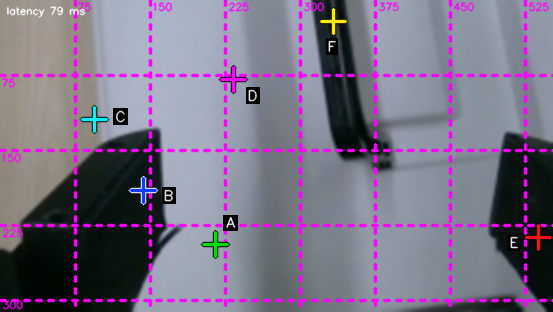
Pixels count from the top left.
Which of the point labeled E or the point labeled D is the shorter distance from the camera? point labeled E
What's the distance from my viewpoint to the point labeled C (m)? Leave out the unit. 0.291
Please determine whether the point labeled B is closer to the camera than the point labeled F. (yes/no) yes
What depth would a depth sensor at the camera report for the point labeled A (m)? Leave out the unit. 0.152
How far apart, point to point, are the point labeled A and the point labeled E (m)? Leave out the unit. 0.093
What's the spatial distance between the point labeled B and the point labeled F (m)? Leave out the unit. 0.091
